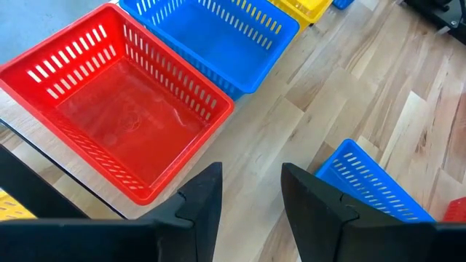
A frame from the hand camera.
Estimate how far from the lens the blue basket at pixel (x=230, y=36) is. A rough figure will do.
Roughly 31 centimeters from the viewpoint.

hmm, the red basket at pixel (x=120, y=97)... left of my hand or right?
It's left for the red basket at pixel (x=120, y=97).

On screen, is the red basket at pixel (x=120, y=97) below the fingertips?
No.

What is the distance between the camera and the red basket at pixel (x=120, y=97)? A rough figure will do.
Somewhere near 25 centimeters.

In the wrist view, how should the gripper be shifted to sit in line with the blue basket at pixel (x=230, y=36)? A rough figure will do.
About 2 centimeters to the left and 7 centimeters up.

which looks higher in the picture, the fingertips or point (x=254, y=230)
The fingertips are higher in the picture.

